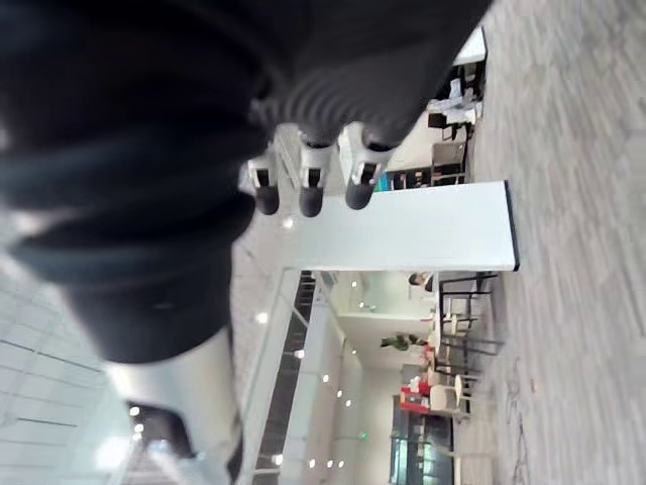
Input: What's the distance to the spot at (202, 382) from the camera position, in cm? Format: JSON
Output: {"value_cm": 15.8}
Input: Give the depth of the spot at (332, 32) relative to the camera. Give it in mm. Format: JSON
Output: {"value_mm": 97}
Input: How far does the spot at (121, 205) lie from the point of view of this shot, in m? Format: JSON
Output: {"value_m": 0.054}
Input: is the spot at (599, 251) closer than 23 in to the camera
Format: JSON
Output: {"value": false}
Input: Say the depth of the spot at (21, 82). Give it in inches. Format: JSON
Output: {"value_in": 1.7}
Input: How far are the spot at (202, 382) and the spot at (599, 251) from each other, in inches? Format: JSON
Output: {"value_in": 73.7}
